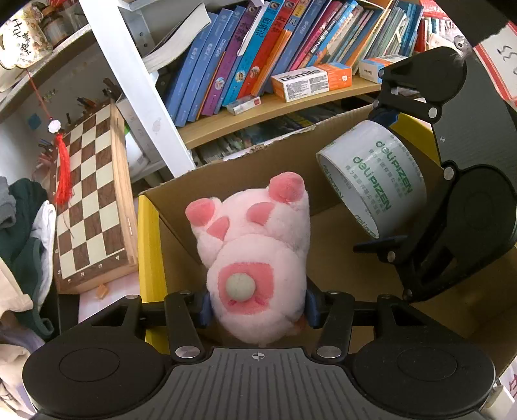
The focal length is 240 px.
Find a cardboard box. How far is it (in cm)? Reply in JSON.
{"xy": [311, 80], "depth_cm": 36.0}
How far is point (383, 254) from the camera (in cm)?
14.5
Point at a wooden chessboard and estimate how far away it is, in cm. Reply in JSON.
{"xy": [96, 228], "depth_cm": 25.1}
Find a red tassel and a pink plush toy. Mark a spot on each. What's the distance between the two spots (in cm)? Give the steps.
Red tassel: at (63, 194), depth ≈ 26.6 cm
Pink plush toy: at (254, 238), depth ≈ 11.4 cm
Difference across the image ≈ 28.9 cm
Depth difference = 26.6 − 11.4 = 15.2 cm
Total distance = √(difference across the image² + depth difference²) = √(28.9² + 15.2²) = 32.7 cm
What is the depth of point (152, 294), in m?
0.12
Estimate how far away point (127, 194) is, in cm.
29.0
